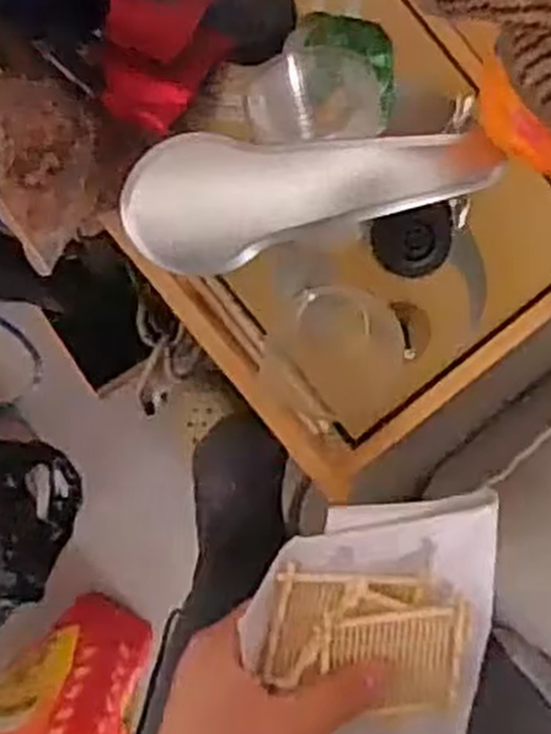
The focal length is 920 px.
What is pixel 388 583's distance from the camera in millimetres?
404

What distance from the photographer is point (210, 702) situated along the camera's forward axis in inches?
15.53

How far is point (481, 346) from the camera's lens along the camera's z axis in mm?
580

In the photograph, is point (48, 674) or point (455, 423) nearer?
point (455, 423)

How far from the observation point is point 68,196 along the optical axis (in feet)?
1.557

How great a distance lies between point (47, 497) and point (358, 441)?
67.4 cm

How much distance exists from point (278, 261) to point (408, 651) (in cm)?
23.9

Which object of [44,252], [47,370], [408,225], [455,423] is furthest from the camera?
[47,370]

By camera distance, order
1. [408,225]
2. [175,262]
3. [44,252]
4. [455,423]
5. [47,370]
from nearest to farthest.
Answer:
1. [175,262]
2. [44,252]
3. [408,225]
4. [455,423]
5. [47,370]

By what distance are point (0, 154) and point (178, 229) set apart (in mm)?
150

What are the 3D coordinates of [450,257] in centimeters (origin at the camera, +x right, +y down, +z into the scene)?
(10.9, -6.8, 56.5)

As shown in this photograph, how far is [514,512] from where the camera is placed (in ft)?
2.324

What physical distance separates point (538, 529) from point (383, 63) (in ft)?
1.242

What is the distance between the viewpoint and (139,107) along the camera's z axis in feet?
1.569

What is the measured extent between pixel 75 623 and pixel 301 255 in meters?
0.869

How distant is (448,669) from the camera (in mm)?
417

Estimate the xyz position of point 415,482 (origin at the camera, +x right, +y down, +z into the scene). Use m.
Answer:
(0.106, 0.085, 0.714)

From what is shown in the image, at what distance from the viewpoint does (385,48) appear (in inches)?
20.03

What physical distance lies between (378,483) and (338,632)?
321 mm

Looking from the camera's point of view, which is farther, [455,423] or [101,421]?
[101,421]

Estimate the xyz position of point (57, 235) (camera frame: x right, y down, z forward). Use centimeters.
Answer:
(-11.2, -6.8, 47.0)

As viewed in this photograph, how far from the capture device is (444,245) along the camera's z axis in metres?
0.561

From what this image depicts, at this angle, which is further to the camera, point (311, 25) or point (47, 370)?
point (47, 370)
